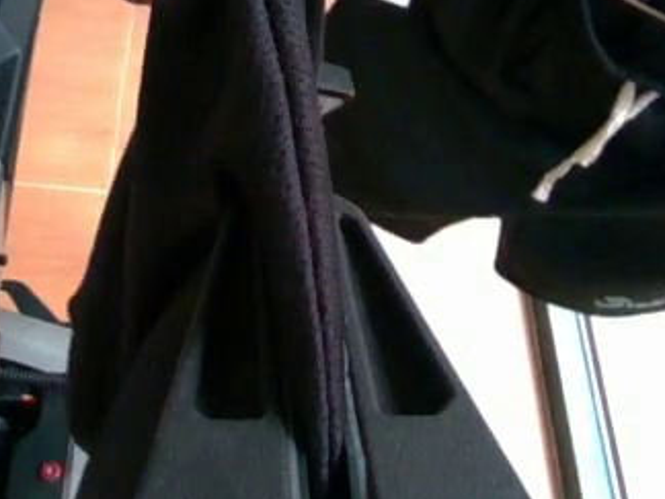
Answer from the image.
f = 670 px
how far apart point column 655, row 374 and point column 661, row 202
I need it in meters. Roughly 0.838 meters.
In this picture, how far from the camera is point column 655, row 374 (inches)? Roughly 52.3 inches.
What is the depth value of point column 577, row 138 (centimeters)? Roughly 57.6 centimeters.
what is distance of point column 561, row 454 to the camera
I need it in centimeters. Roughly 133.3 centimeters.
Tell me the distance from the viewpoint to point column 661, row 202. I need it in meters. Roughly 0.605 meters.
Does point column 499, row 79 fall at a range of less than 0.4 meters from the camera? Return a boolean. False
